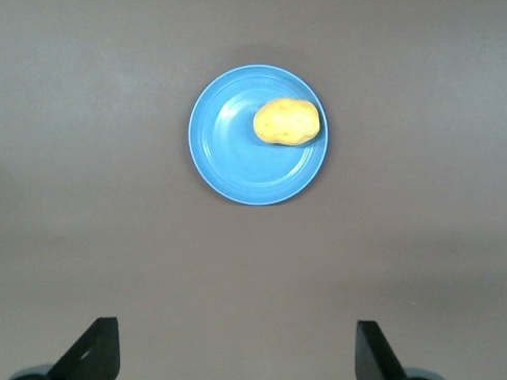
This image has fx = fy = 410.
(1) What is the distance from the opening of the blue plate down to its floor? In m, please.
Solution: approx. 0.014 m
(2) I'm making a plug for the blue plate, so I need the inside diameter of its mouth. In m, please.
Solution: approx. 0.184 m
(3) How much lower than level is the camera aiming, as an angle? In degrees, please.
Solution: approx. 83°
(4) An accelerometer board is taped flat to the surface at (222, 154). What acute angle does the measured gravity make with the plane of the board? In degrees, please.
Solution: approx. 83°
